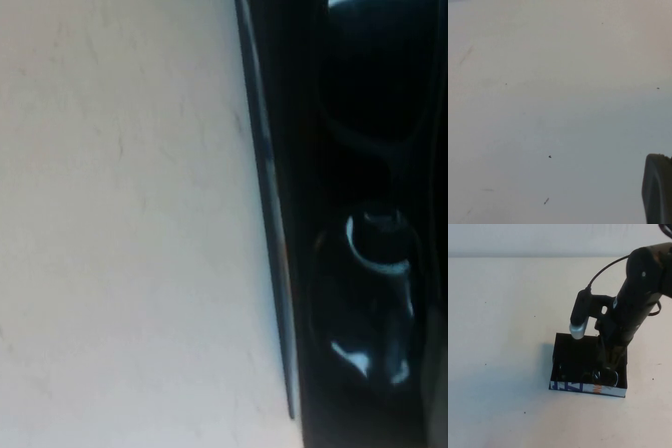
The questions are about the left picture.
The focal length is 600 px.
i need the depth for the surface at <145, 248>
Use mm.
It's about 212 millimeters away.
dist the surface at <148, 108> to the surface at <4, 291> (mm)?
Somewhere around 81 millimeters.
Order the surface at <134, 164> and the surface at <310, 284> by distance to the camera: which is closest?
The nearer one is the surface at <310, 284>.
Tell me the distance from the viewpoint to the surface at <4, 291>. Use mm.
About 215 millimeters.
I'd like to know which is nearer the camera: the surface at <286, 218> or the surface at <16, 203>.
The surface at <286, 218>, I think.
Please compute the straight-line distance between the surface at <286, 218> and the surface at <134, 164>. Use mm.
About 59 millimeters.
Tell me the distance between the camera and the surface at <148, 108>. Use mm.
It's 204 millimeters away.
